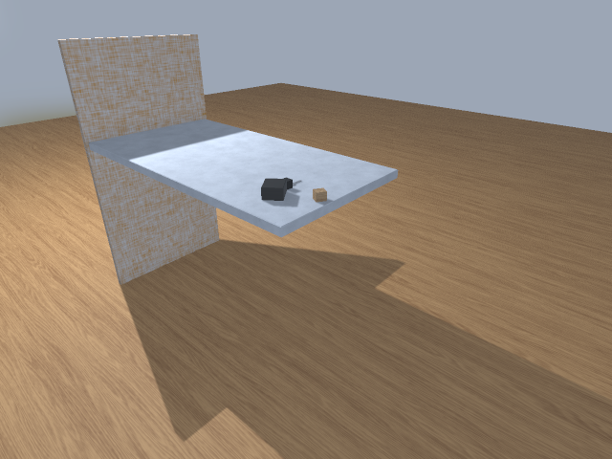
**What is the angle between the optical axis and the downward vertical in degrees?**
62

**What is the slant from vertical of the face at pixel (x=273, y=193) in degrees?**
1

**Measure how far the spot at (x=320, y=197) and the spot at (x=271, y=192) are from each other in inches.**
5.2

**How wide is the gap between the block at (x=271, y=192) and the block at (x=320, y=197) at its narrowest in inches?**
3.0

